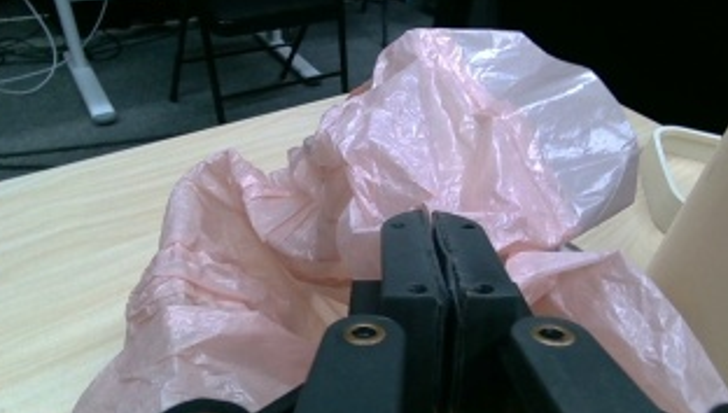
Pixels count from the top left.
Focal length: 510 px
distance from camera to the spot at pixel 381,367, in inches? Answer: Somewhere near 2.5 in.
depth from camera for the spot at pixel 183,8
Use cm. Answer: The camera is 146.3 cm from the spot at pixel 183,8.
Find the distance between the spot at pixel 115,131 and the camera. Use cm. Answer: Estimated at 161.3 cm.
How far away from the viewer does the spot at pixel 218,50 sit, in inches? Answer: 80.3 in or so.
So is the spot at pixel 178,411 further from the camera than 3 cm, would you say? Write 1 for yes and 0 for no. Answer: 1
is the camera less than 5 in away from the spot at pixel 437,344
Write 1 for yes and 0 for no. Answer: 1
